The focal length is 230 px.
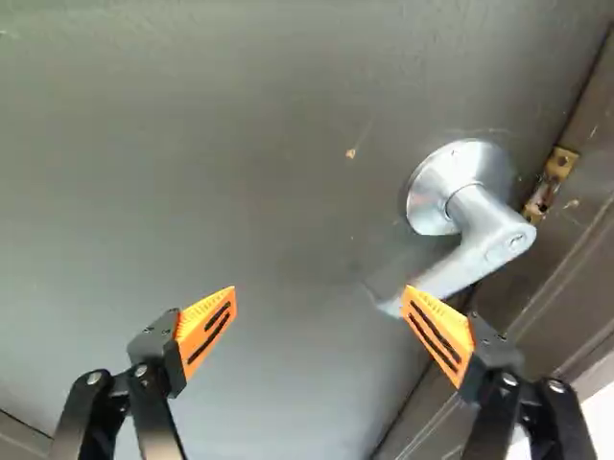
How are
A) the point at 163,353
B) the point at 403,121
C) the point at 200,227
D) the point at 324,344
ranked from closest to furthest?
the point at 163,353, the point at 403,121, the point at 200,227, the point at 324,344

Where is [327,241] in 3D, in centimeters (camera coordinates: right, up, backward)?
(1.1, -0.2, -19.8)

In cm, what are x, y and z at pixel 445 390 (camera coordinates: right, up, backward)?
(17.8, -20.6, -30.8)

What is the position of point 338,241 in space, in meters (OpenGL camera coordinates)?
(0.020, -0.001, -0.197)

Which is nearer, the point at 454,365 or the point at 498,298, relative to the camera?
the point at 454,365

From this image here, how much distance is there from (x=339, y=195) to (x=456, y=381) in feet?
0.440

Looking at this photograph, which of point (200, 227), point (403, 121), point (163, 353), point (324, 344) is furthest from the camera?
point (324, 344)

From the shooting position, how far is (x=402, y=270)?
21.6 cm

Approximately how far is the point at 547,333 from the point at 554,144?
0.484 ft

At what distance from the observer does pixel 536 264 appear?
7.20 inches

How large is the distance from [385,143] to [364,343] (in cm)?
23.0

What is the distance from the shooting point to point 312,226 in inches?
7.45

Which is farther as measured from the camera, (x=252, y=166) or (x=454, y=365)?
(x=252, y=166)

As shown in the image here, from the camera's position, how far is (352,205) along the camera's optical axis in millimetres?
178

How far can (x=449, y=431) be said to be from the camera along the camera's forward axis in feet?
1.016

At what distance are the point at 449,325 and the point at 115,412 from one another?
0.173m

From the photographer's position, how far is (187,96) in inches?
5.48

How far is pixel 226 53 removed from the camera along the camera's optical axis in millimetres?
127

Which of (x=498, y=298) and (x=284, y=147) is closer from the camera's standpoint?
(x=284, y=147)

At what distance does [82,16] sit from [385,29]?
0.166 metres

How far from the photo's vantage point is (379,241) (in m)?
0.197

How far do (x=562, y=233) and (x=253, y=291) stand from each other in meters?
0.258

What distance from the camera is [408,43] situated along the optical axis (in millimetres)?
123
